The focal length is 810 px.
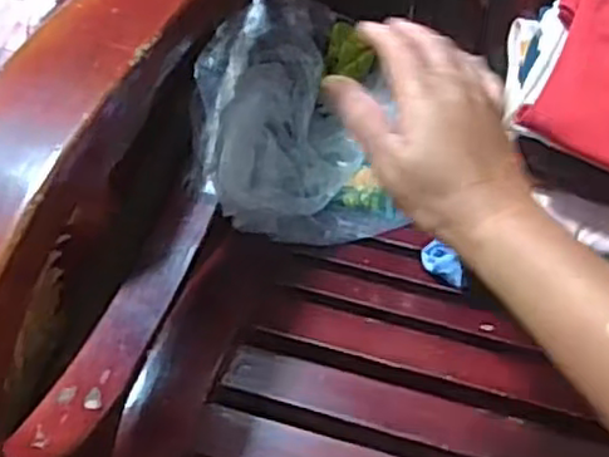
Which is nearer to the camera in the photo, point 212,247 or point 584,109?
point 584,109

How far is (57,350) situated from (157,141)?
0.675 ft

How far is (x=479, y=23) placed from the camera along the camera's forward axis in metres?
0.746

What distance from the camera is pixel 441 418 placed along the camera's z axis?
0.580 metres

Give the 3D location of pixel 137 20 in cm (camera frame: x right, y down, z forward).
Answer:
(-10.2, -12.8, 50.6)

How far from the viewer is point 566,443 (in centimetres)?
55.1

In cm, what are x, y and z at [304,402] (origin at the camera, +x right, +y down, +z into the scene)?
(0.1, 12.6, 59.1)

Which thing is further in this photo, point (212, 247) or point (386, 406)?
point (212, 247)

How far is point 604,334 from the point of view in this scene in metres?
0.360

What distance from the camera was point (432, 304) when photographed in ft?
2.131

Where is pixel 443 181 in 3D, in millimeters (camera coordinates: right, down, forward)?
(75, -25, 430)

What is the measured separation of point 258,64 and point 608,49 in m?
0.300

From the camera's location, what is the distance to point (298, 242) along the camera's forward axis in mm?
704

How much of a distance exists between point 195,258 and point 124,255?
111 millimetres

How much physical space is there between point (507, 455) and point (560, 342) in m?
0.205

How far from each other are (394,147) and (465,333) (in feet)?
0.790

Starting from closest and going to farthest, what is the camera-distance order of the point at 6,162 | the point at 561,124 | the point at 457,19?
the point at 6,162, the point at 561,124, the point at 457,19

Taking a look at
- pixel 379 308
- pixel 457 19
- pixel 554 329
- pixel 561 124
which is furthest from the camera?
pixel 457 19

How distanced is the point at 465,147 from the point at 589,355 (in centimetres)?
13.2

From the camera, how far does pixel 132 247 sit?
0.761 m

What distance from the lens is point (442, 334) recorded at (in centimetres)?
63.1

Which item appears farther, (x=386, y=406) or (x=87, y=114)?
(x=386, y=406)

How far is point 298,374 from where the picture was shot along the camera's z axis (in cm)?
60.8
